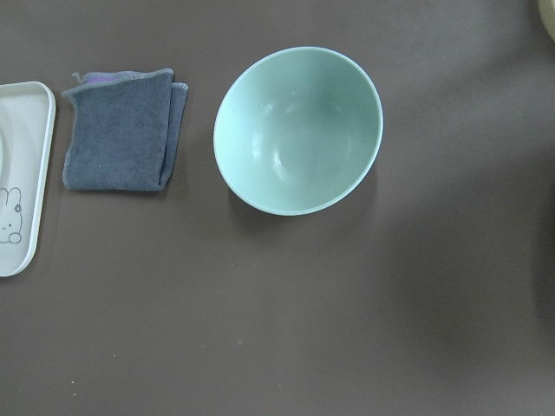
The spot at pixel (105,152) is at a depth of 0.418 metres.
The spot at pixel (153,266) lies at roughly 0.390 metres from the camera.
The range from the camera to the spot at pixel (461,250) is 0.313 metres.
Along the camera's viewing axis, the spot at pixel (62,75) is 0.467 metres out.
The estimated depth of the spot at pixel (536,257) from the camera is 0.297 metres.
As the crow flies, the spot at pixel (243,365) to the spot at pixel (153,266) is 0.128 metres.
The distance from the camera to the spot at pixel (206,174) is 0.390 metres.
